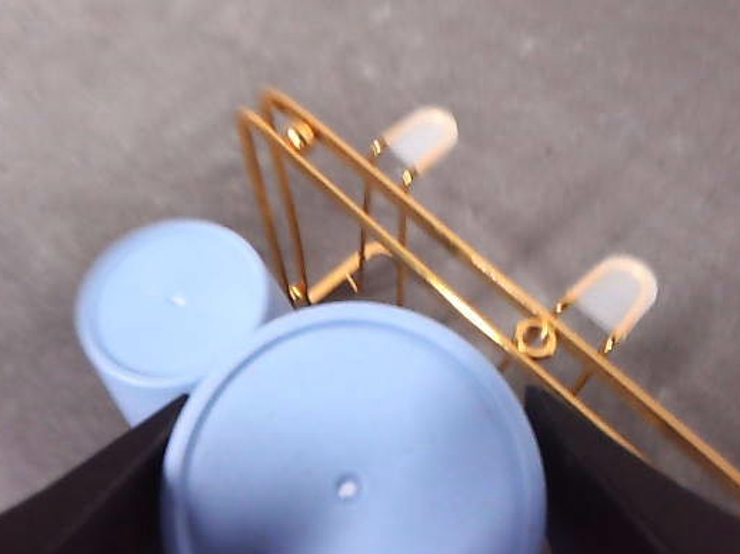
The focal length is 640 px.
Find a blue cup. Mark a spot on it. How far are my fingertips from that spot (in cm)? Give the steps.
Where the fingertips would meet: at (362, 413), depth: about 12.3 cm
Blue cup: at (179, 290), depth: about 18.0 cm
Ahead = object depth - fingertip depth = 18.0 - 12.3 = 5.7 cm
Right of the fingertips: about -5.1 cm
Down from the fingertips: about -2.1 cm
Total distance = sqrt(ahead^2 + right^2 + down^2) = sqrt(5.7^2 + (-5.1)^2 + (-2.1)^2) = 7.9 cm
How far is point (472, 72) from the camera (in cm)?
41.8
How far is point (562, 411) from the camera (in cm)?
10.9
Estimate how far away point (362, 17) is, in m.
0.445
